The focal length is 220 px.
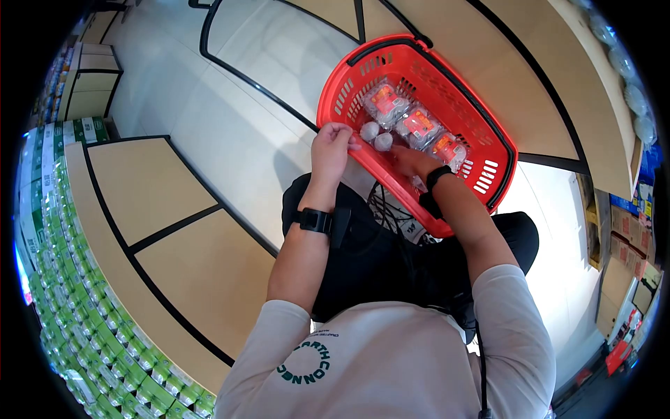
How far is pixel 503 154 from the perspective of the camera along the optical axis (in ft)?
1.312

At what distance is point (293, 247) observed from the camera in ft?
1.160

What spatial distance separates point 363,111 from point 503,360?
751mm

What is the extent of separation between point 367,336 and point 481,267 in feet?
0.659

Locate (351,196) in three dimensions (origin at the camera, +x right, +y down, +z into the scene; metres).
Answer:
(0.020, -0.045, 0.477)

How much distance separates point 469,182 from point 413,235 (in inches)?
13.26

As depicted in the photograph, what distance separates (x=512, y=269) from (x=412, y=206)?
26.4 cm

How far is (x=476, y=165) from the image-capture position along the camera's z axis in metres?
0.534

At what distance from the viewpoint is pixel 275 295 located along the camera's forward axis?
1.154ft

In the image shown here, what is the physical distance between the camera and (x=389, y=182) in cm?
45.3

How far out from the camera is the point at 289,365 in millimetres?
226

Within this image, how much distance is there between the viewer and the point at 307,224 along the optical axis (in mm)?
351

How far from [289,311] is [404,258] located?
0.750 feet

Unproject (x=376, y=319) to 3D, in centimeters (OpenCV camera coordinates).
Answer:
(5.5, 16.4, 31.2)

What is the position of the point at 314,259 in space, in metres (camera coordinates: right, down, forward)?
(-0.048, 0.073, 0.361)

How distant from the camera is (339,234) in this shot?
0.353 metres

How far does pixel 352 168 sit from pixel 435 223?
419mm

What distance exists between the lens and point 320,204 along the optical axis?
0.358m
